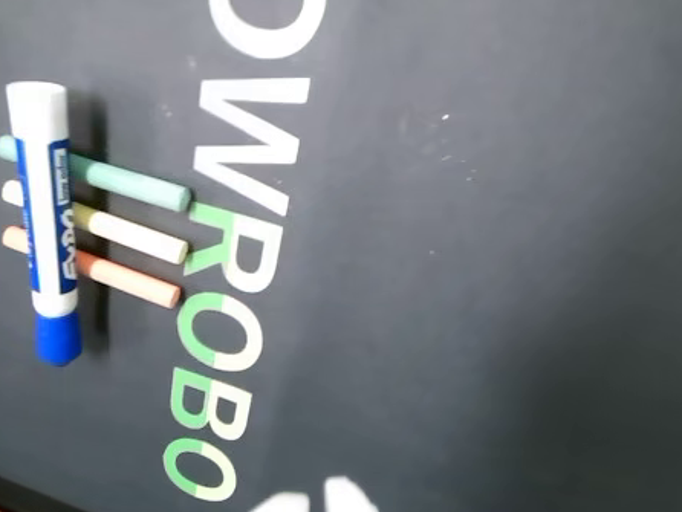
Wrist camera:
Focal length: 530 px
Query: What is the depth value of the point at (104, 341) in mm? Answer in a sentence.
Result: From the lens, the point at (104, 341) is about 241 mm away.
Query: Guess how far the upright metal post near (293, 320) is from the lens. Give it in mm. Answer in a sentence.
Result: This photo doesn't show any upright metal post.
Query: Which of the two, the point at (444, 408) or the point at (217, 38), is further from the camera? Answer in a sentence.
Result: Of the two, the point at (444, 408) and the point at (217, 38), the farther is the point at (444, 408).
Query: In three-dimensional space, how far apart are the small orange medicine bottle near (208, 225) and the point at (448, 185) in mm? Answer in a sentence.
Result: I don't see any small orange medicine bottle in this image.
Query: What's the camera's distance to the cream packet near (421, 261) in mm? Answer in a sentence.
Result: I can't spot any cream packet.
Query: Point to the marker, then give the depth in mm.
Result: (46, 219), 191 mm
